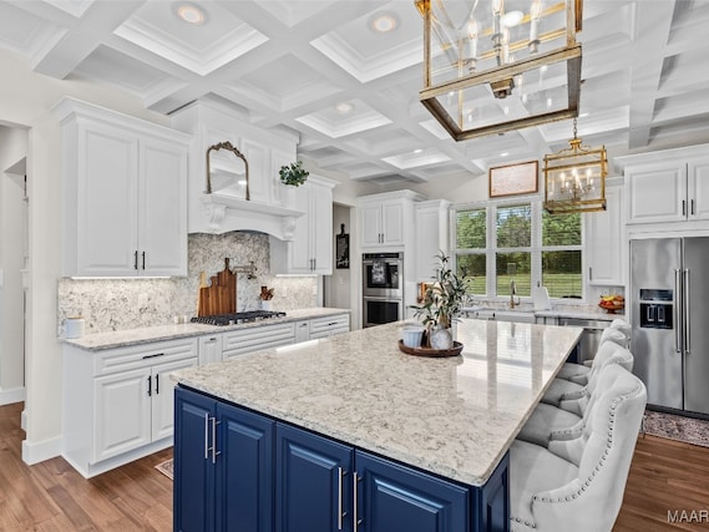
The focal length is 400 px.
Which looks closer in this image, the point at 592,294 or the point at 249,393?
the point at 249,393

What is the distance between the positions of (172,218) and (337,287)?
139 inches

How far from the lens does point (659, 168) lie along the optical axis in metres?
4.00

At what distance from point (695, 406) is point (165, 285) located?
5.11m

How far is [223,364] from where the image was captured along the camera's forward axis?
2.05 m

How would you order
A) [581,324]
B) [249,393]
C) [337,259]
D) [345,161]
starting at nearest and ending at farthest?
[249,393]
[581,324]
[345,161]
[337,259]

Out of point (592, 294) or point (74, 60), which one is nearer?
point (74, 60)

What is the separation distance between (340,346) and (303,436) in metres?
1.18

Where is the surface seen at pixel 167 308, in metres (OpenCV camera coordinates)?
(-1.74, 0.40, 3.66)

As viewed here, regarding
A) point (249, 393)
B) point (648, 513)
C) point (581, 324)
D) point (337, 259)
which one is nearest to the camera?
point (249, 393)

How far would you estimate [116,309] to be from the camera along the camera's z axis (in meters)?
3.28

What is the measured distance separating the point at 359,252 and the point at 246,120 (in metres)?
2.90

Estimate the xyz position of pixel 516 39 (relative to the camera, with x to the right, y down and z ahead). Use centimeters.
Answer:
(57, -80, 140)

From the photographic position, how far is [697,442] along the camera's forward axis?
129 inches

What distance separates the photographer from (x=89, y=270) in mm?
2872

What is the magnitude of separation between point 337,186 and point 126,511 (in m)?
4.66

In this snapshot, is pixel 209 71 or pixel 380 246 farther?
pixel 380 246

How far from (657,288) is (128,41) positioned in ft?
16.3

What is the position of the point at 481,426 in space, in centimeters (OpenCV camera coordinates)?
(40, 51, 126)

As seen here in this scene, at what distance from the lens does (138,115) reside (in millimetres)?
3500

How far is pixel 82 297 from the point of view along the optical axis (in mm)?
3102

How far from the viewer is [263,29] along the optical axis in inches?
94.0

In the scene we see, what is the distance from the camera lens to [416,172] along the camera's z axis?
6.00 metres
